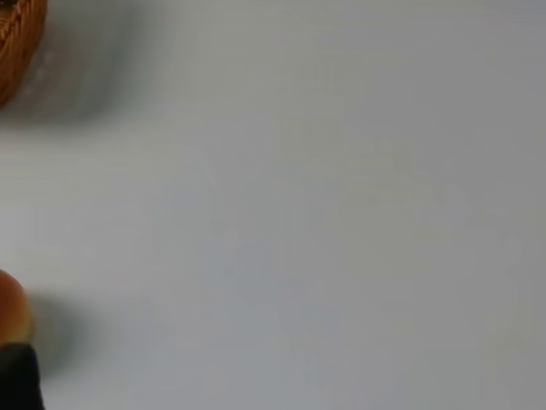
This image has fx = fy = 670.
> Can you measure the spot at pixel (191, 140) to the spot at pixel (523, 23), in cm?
34.4
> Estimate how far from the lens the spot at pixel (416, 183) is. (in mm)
504
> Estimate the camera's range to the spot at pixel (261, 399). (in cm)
39.2
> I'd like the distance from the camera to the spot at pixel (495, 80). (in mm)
585
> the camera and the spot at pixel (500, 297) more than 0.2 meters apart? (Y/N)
Y
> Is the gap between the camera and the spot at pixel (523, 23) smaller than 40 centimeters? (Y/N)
N
